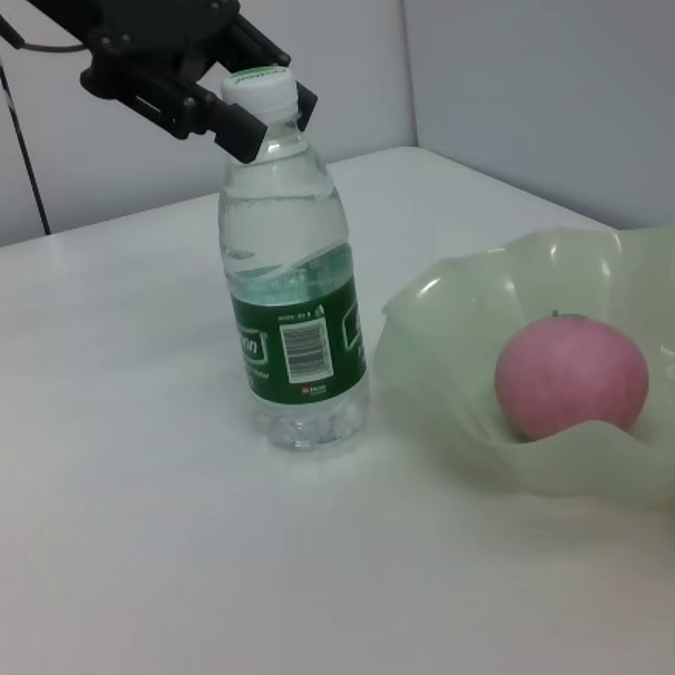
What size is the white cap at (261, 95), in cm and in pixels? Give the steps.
Actual size ≈ 3.0 cm
Edges: (226, 100), (297, 92)
Apparent size = √((297 - 226)² + (100 - 92)²) = 71 px
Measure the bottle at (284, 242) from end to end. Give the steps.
Actual size ≈ 17.9 cm
Edges: (262, 69), (312, 447)
Apparent size = √((312 - 262)² + (447 - 69)²) = 381 px
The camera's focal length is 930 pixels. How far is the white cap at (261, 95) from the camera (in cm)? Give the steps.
Distance from the camera = focal length · actual size / apparent size = 930 · 3.0 / 71 = 39.3 cm
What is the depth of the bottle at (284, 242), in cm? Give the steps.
Distance from the camera = focal length · actual size / apparent size = 930 · 17.9 / 381 = 43.7 cm
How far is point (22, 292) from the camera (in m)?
0.702
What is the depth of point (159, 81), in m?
0.393
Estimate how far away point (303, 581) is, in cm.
38.2
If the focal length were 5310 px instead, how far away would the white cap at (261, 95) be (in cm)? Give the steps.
Distance from the camera = focal length · actual size / apparent size = 5310 · 3.0 / 71 = 224.4 cm
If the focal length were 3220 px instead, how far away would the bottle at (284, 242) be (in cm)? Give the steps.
Distance from the camera = focal length · actual size / apparent size = 3220 · 17.9 / 381 = 151.3 cm
